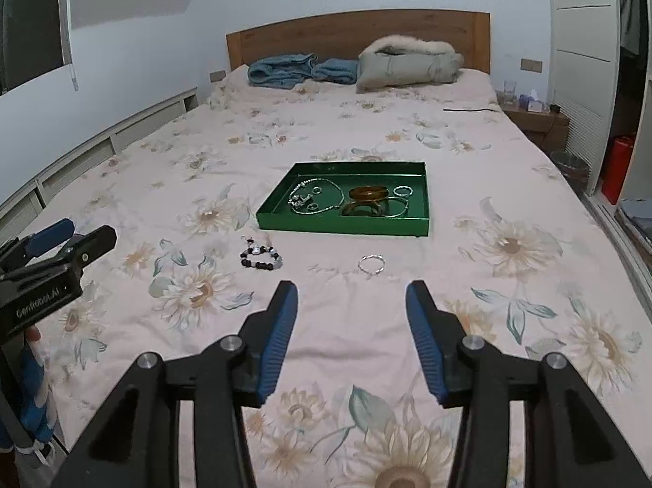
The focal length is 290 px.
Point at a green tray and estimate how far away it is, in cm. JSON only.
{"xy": [354, 171], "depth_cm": 66.4}
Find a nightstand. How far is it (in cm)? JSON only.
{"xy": [545, 130], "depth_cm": 140.9}
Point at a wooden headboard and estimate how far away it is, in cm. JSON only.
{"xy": [336, 35], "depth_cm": 171.0}
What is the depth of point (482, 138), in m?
0.835
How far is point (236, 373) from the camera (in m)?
0.067
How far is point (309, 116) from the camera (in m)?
1.152
